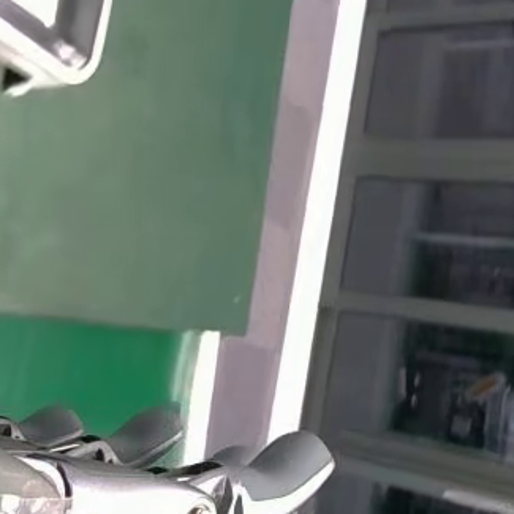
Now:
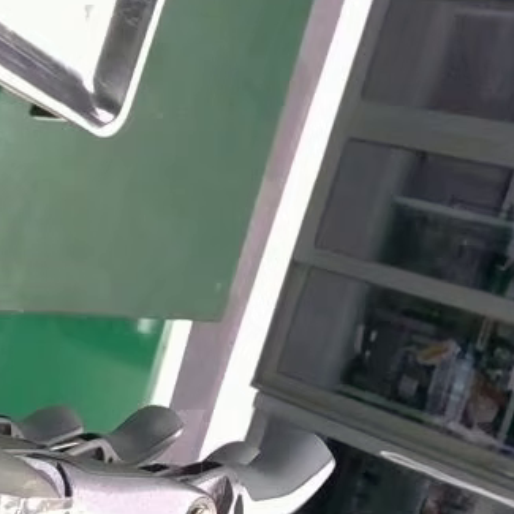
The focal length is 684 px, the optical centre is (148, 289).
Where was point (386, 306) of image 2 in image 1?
[425, 346]
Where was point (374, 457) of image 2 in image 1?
[438, 503]
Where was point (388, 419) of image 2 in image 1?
[445, 458]
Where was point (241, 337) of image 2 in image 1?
[280, 388]
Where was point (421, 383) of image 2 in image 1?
[475, 422]
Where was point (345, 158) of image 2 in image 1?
[358, 202]
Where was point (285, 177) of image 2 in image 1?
[300, 226]
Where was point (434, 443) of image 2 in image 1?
[498, 477]
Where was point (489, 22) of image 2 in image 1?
[479, 53]
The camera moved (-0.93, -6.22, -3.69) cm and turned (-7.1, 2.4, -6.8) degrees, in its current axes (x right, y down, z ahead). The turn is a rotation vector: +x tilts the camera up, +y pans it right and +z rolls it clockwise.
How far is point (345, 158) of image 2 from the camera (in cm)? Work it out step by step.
In image 1: (358, 202)
Lens distortion: small
Without the rotation = (358, 202) rotated by (7.1, -2.4, 6.8) degrees = (345, 140)
Shift in y = 140 − 158 = -18 px
Pixels from centre = 140 − 289 = -149 px
Depth = (focal length × move down − pixels from centre × move ahead) / shift = (684 × (-6.22) − (-149) × (-3.69)) / (-18) = (-4254.48 − 549.81) / (-18) = -4804.29 / (-18) = 266.9 cm
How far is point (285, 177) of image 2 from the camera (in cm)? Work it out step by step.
In image 1: (300, 226)
Lens distortion: small
Without the rotation = (300, 226) rotated by (7.1, -2.4, 6.8) degrees = (284, 157)
Shift in y = 157 − 177 = -20 px
Pixels from centre = 157 − 289 = -132 px
Depth = (focal length × move down − pixels from centre × move ahead) / shift = (684 × (-6.22) − (-132) × (-3.69)) / (-20) = (-4254.48 − 487.08) / (-20) = -4741.56 / (-20) = 237.1 cm
